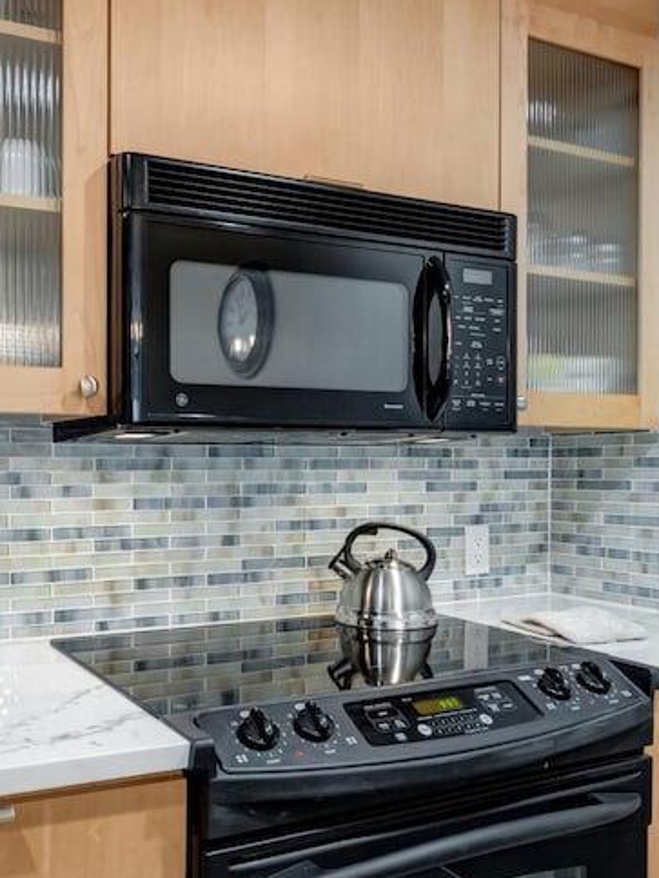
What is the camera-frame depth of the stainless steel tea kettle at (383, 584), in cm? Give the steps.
Edge pixels: (383, 521), (383, 633)
Real size across the line of sight ≈ 22.4 cm
Apparent size = 633 − 521 = 112 px
Focal length ≈ 950 px
Depth = focal length × real size / apparent size = 950 × 22.4 / 112 = 190.0 cm
